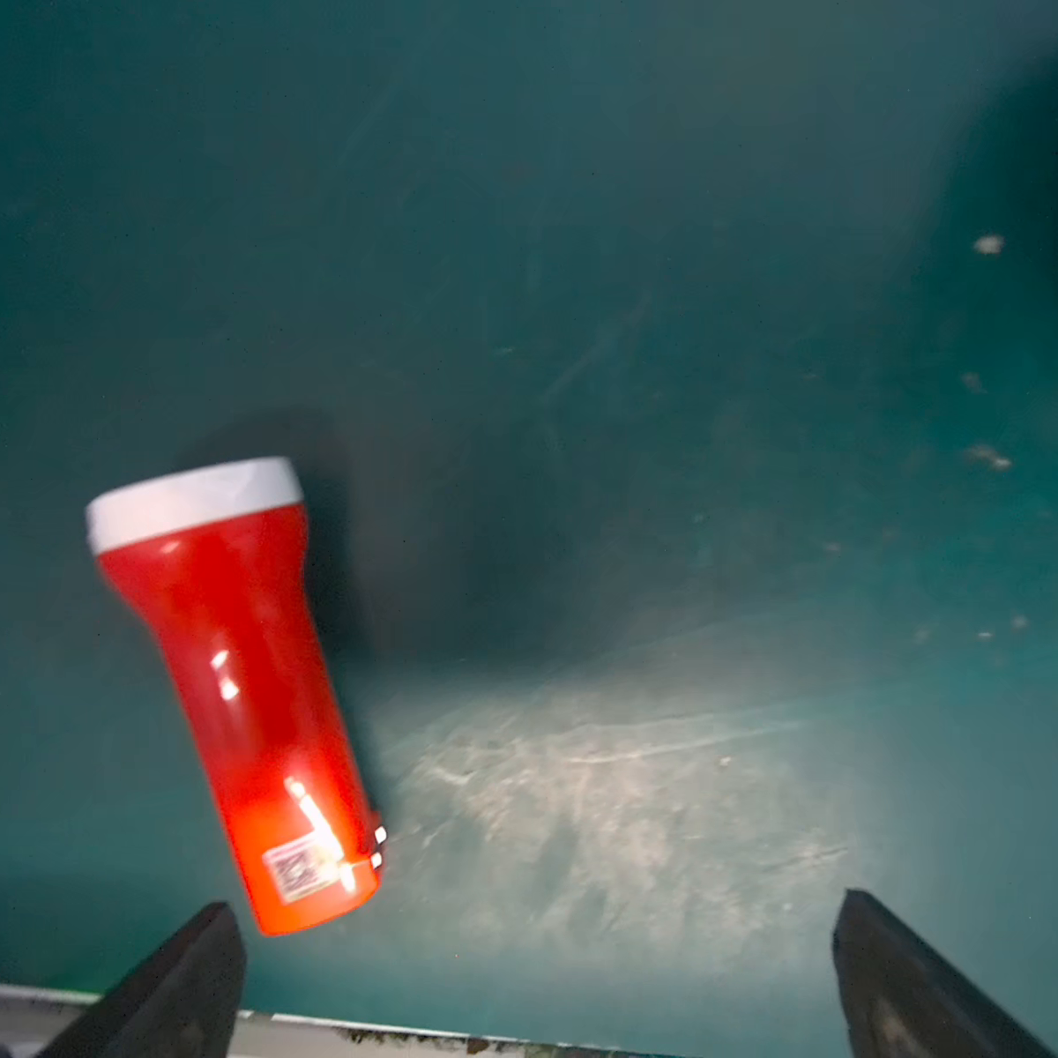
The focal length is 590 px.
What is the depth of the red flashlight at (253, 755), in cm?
14.2
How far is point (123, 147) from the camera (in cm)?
16.9
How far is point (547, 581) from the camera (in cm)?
18.5
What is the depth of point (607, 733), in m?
0.19
